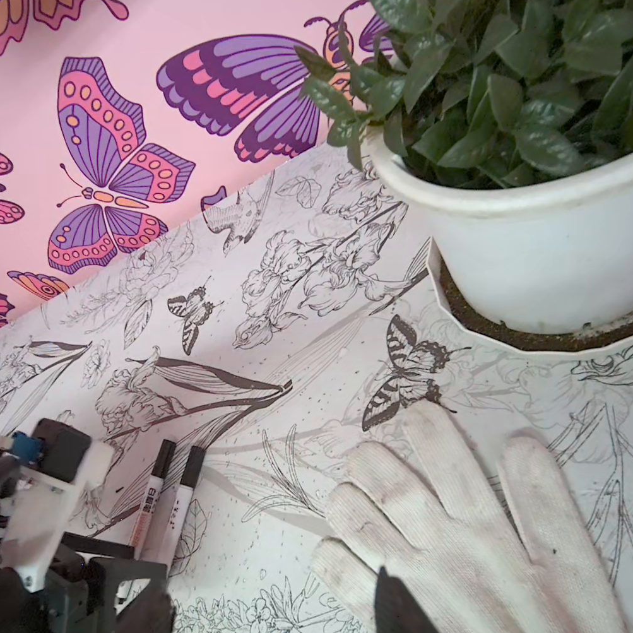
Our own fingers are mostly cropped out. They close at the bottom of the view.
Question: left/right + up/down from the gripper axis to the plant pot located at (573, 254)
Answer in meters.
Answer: Right: 0.141 m and up: 0.041 m

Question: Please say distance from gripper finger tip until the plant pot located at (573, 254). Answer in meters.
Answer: Approx. 0.203 m

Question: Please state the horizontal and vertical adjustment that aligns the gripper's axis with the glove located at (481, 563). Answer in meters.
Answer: Right: 0.118 m and down: 0.115 m

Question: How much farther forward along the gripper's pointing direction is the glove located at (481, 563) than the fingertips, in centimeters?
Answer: Approx. 10.8 cm

